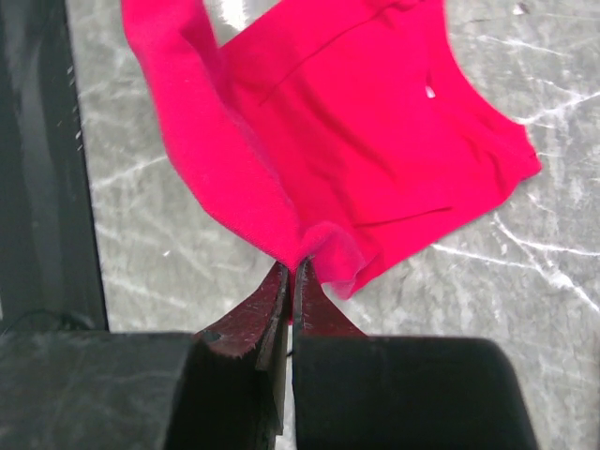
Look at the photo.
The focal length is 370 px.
What distance separates the surface at (527, 313) from the camera?
Answer: About 32.3 centimetres from the camera.
What's the distance to the surface at (551, 228) from the camera position?
Answer: 31.5 centimetres or so.
How far into the scene is the surface at (558, 27), counting from the camera?
Answer: Maybe 30.4 centimetres.
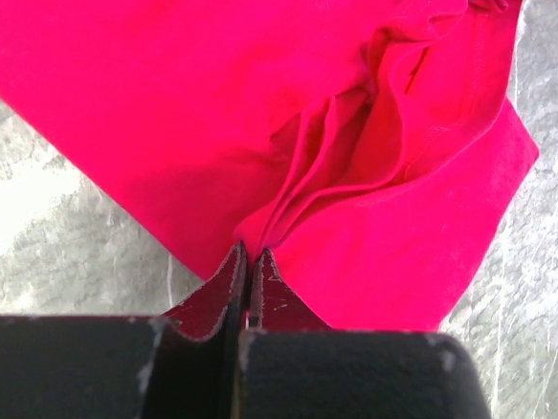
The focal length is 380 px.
What distance separates the surface at (259, 174) from the camera?
Answer: About 21.6 centimetres from the camera.
What's the distance to the surface at (63, 272) from the camera position?
Answer: 18.0 centimetres or so.
How far into the scene is the surface at (157, 411), counting from the camera?
Answer: Maybe 3.8 centimetres.
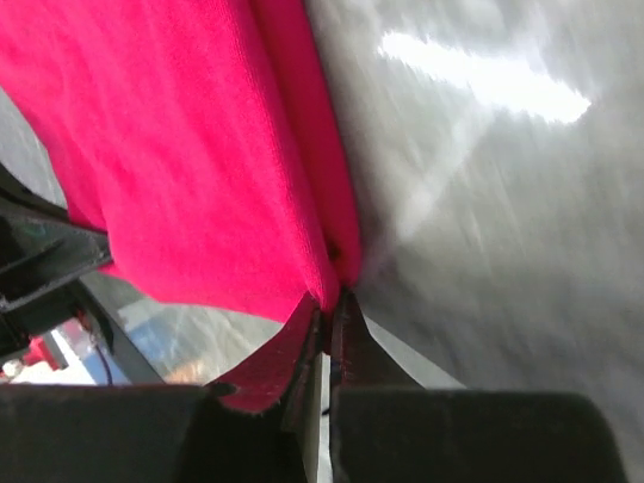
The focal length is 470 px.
What distance separates the surface at (413, 154) from the camera?
Answer: About 10.7 centimetres from the camera.
What's the distance to the surface at (375, 365) from the camera position?
Answer: 8.6 centimetres or so.
How far into the scene is the surface at (581, 174), counting from the camera?
Answer: Maybe 8.0 centimetres.
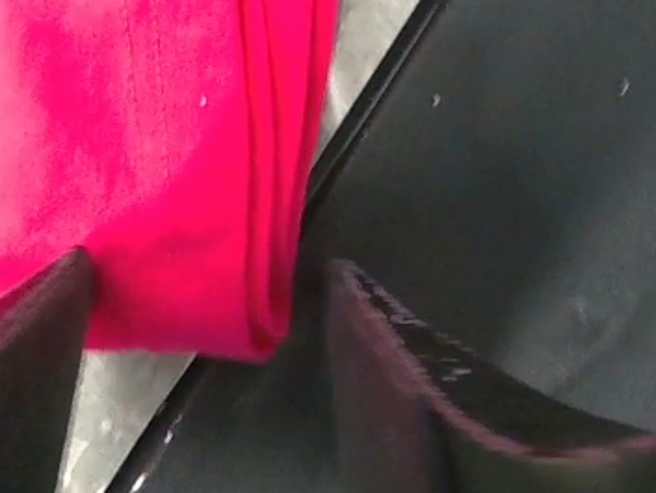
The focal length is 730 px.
What distance separates the surface at (383, 199) from the camera?
Answer: About 15.2 centimetres from the camera.
What's the distance to the surface at (93, 387) from the camera position?
Answer: 15.8 centimetres or so.
How far into the scene is the surface at (251, 30), counting from the camera?
Answer: Maybe 13.9 centimetres.
